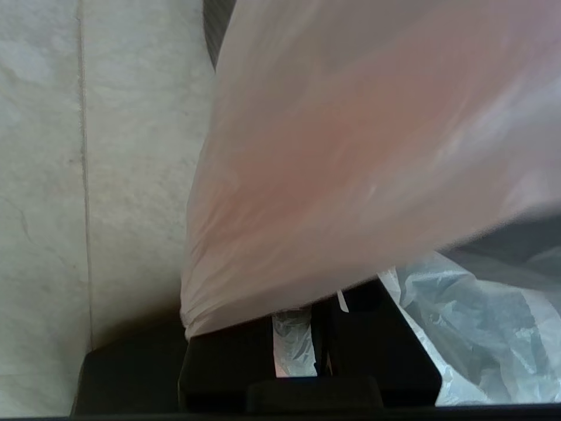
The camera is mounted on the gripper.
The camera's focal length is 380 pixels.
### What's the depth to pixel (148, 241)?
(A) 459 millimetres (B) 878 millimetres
A

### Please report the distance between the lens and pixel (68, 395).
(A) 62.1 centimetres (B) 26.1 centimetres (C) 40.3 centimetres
A

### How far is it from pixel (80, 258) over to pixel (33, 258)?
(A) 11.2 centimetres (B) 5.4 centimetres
B

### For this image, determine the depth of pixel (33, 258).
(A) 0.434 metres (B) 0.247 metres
A

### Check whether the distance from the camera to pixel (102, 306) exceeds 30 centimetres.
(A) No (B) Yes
B

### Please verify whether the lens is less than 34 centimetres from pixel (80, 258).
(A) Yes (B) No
B

